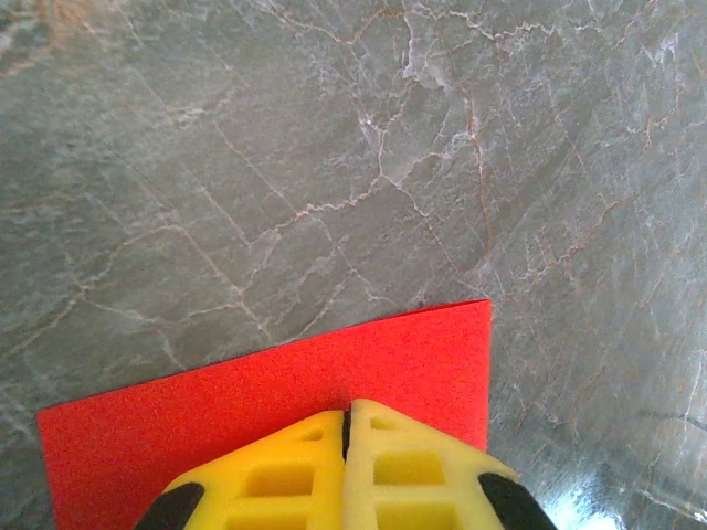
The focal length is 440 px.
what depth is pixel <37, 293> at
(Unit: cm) 6.0 cm
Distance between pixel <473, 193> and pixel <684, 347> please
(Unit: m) 0.193 m
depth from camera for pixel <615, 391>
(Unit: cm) 17.9 cm
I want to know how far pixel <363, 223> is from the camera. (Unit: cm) 9.3 cm
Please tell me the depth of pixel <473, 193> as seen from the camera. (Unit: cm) 11.2 cm
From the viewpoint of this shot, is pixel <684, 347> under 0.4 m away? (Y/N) Y
